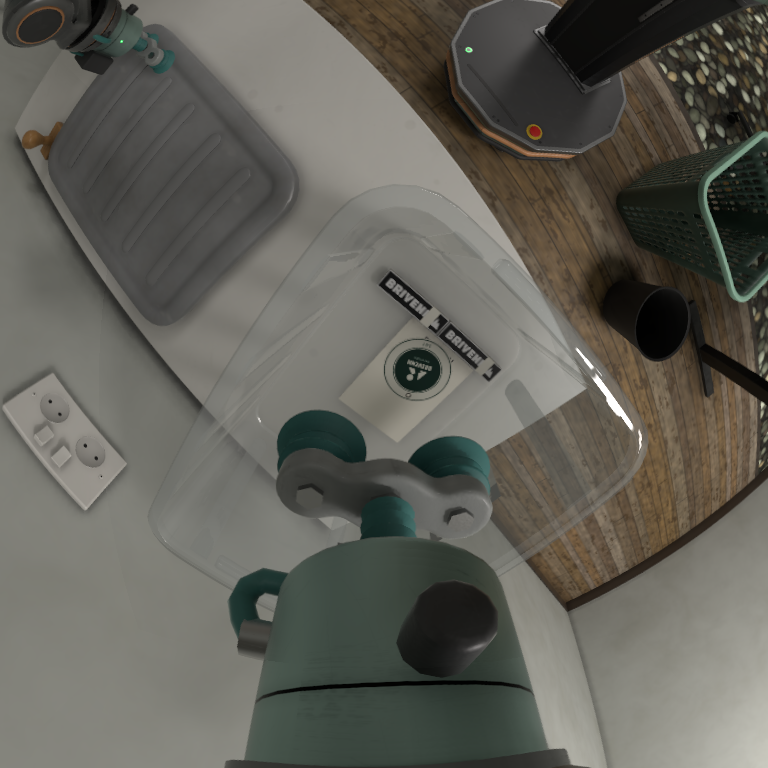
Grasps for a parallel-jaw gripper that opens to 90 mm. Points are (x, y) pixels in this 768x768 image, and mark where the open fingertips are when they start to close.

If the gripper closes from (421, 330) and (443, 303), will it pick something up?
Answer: Yes

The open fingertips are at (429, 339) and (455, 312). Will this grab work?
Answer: Yes

